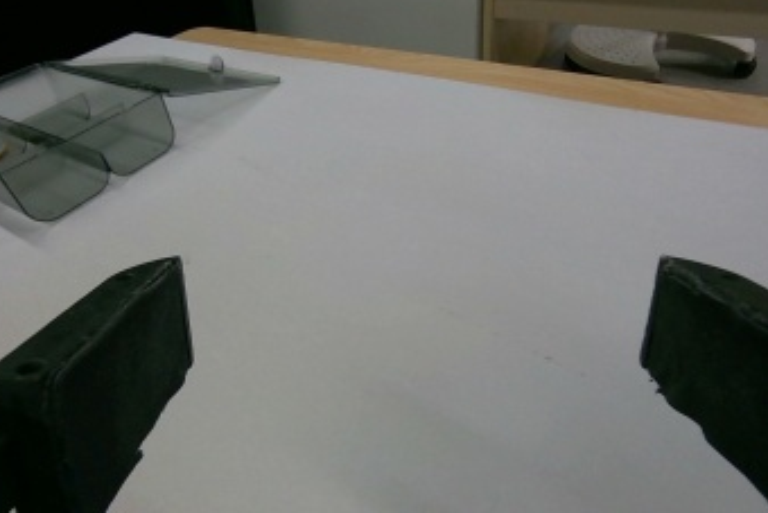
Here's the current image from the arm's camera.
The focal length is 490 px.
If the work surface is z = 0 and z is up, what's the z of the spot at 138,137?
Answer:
0.024 metres
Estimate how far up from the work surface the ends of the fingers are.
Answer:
0.099 metres
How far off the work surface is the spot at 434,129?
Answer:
0.000 metres
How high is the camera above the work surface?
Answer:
0.178 metres
